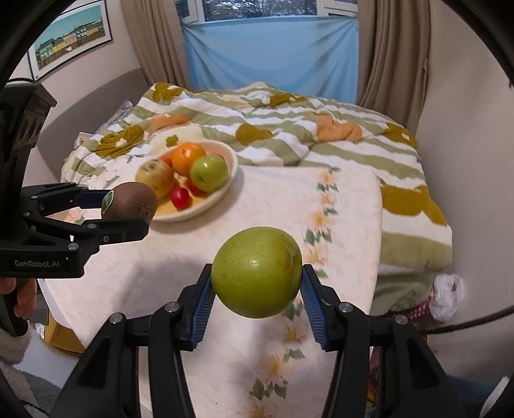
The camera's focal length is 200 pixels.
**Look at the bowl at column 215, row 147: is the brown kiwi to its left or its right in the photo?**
left

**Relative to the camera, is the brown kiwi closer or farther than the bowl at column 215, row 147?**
closer

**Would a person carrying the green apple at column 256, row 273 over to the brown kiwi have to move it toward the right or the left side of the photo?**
left

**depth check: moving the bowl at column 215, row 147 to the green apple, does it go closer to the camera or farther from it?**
closer

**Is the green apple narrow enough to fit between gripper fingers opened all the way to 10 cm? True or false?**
true

